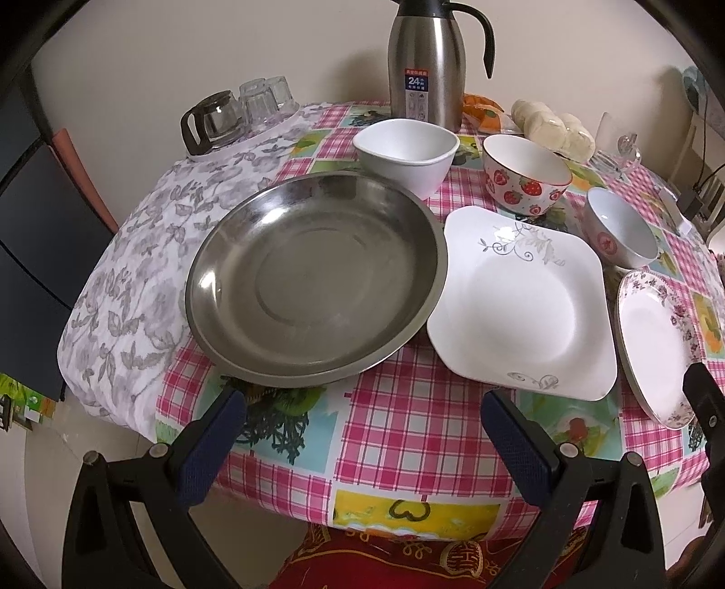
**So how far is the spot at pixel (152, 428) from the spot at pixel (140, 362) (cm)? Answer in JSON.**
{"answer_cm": 7.5}

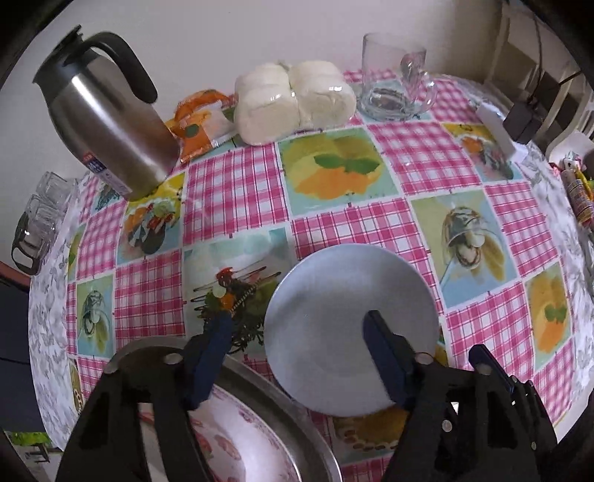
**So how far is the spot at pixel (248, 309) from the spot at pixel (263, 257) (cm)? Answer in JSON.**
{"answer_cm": 5.1}

